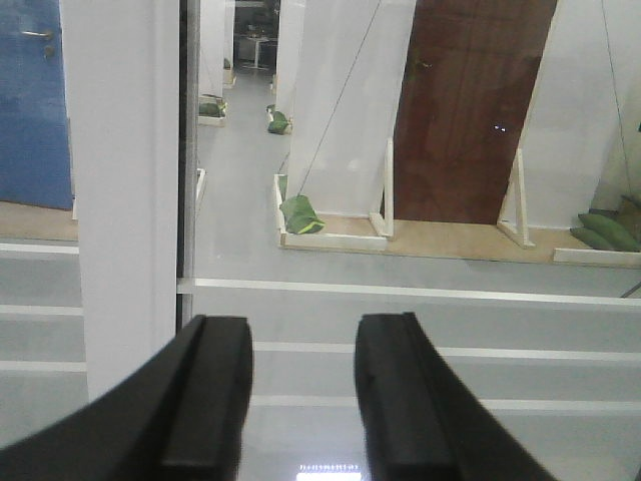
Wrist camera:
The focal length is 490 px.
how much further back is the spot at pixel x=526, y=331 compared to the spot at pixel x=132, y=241 approx. 8 centimetres
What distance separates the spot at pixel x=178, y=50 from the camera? approx. 35 centimetres
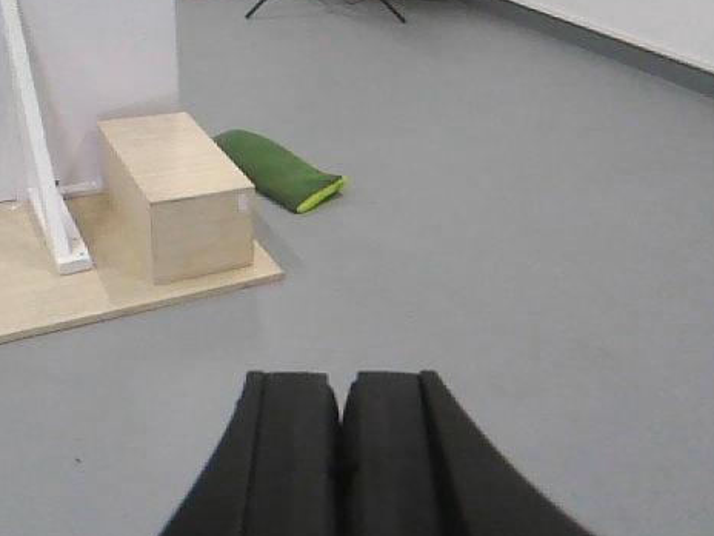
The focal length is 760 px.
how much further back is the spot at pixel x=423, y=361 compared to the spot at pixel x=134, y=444 approx. 24 centimetres
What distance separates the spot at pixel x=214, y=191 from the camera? approx. 164 centimetres
